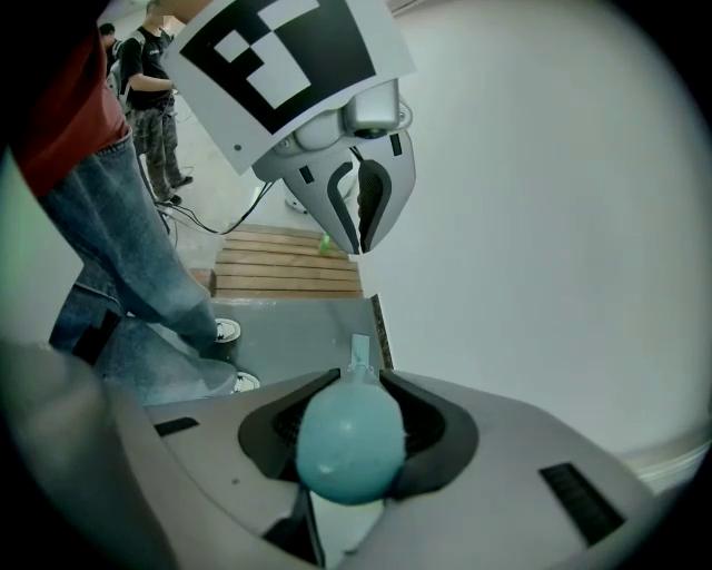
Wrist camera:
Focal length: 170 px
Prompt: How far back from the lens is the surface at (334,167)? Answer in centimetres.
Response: 10.2 cm, roughly.

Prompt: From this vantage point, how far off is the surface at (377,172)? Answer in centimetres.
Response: Approximately 11.2 cm.

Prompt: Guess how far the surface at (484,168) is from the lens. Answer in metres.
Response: Looks like 0.555 m.

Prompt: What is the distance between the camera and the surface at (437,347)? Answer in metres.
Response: Close to 0.804 m.

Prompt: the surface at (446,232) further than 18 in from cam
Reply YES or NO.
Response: YES

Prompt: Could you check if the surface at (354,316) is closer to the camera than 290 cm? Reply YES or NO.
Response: YES

